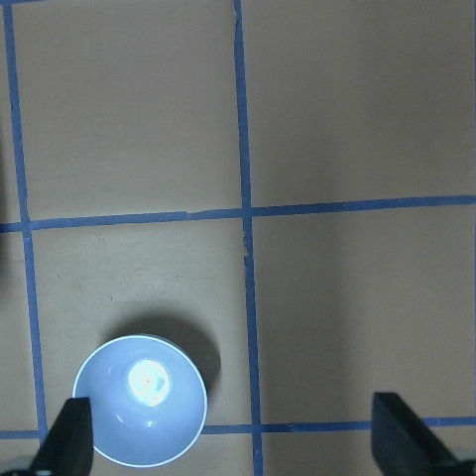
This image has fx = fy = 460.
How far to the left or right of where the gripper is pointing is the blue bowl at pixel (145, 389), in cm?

I'd say 6.5 centimetres left.

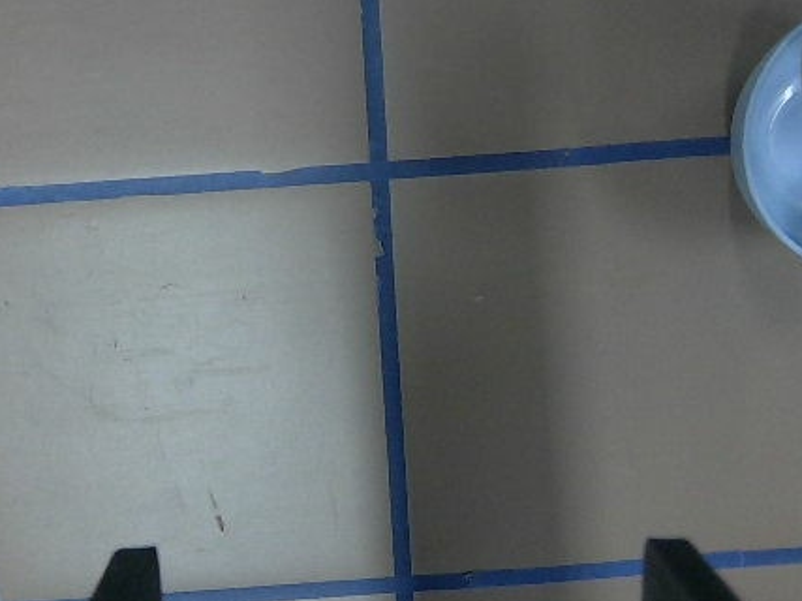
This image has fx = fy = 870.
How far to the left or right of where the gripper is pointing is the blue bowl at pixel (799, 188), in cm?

I'd say 23.0 centimetres right.

